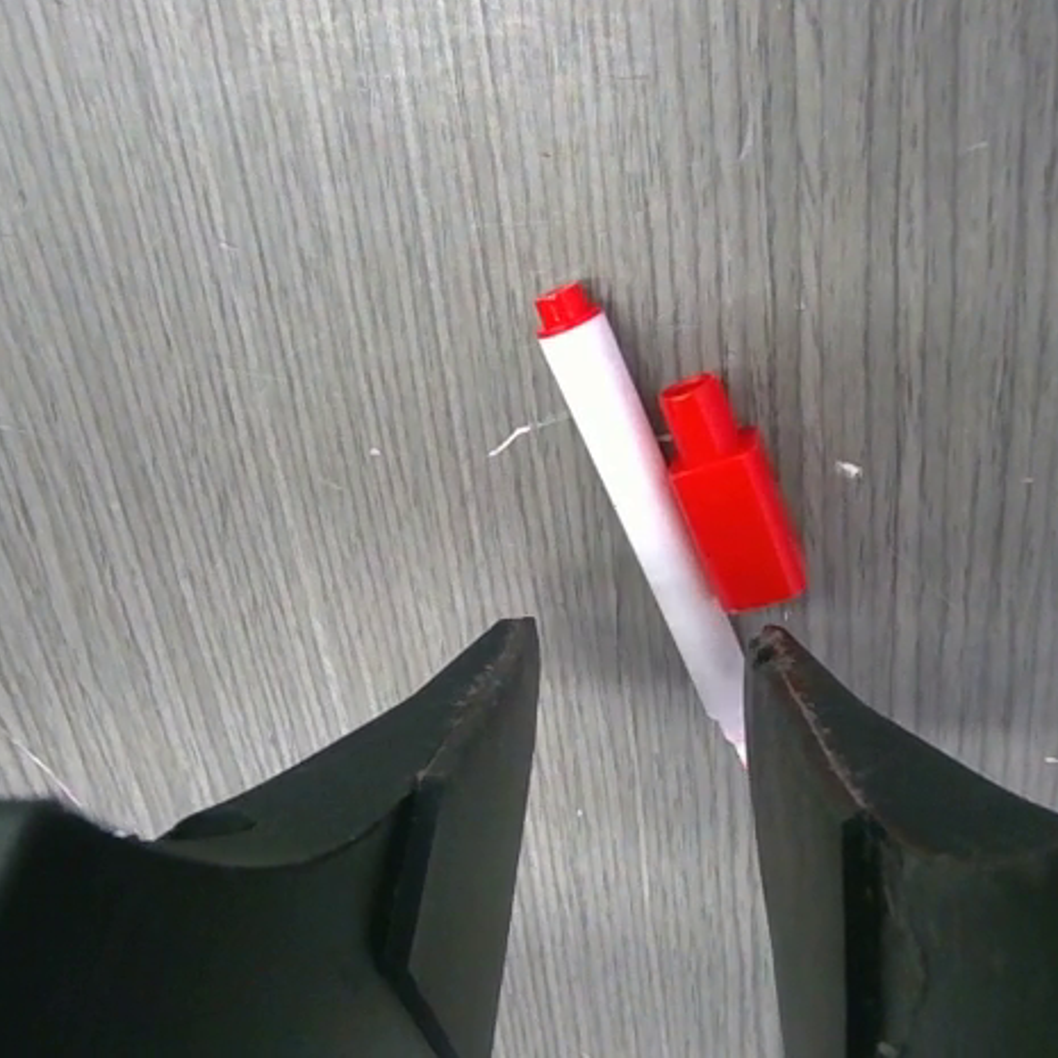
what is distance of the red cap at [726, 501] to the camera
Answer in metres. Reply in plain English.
The camera sees the red cap at [726, 501] at a depth of 0.138 m.

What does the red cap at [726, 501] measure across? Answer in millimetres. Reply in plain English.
The real-world width of the red cap at [726, 501] is close to 14 mm.

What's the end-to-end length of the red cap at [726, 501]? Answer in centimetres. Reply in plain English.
The longest visible dimension of the red cap at [726, 501] is 3.5 cm.

